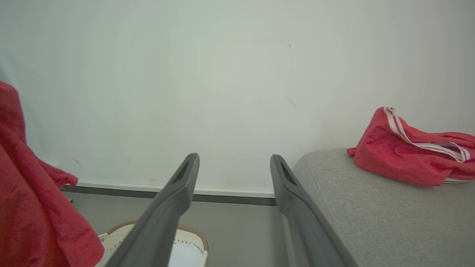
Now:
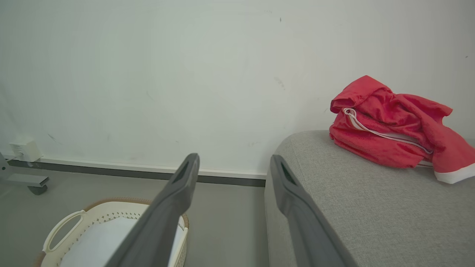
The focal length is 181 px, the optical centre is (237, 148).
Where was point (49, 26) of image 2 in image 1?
[78, 62]
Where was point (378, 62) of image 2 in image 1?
[390, 78]
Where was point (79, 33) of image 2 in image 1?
[105, 68]
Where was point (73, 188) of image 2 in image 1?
[95, 210]
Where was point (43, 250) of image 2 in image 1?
out of view
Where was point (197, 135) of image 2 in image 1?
[213, 156]
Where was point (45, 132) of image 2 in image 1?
[71, 157]
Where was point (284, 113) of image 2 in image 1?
[298, 132]
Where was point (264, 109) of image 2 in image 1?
[278, 129]
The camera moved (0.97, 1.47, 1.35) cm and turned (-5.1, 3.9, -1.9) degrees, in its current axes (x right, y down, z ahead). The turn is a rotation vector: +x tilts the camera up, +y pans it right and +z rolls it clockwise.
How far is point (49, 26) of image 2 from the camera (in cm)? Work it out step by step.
Same point in image 1: (78, 62)
Lens distortion: too large to triangulate
Estimated depth ~ 51.0 cm
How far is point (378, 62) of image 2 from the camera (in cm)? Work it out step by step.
Same point in image 1: (390, 78)
Lens distortion: too large to triangulate
Estimated depth ~ 50.0 cm
